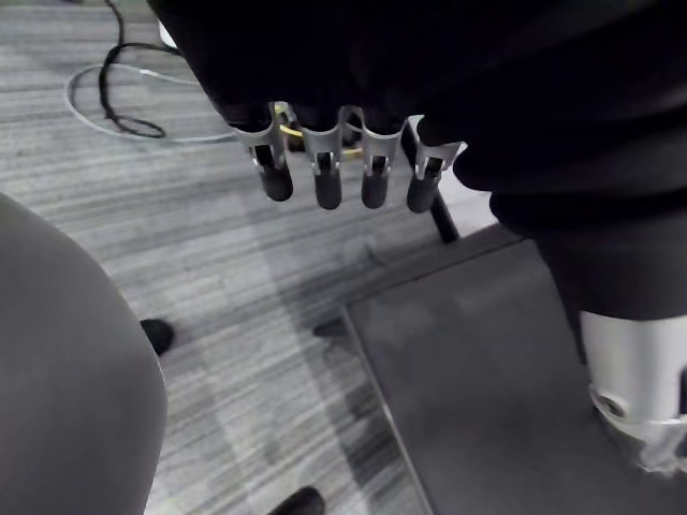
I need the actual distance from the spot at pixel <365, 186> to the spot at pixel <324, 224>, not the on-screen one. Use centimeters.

62.2 cm.

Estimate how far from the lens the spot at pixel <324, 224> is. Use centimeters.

78.0 cm.

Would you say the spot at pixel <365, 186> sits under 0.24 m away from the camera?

Yep.

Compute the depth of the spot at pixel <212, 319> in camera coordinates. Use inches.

24.3 in.

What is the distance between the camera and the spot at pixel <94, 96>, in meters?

0.642 m.

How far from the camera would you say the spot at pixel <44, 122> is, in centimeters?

59.2 cm.

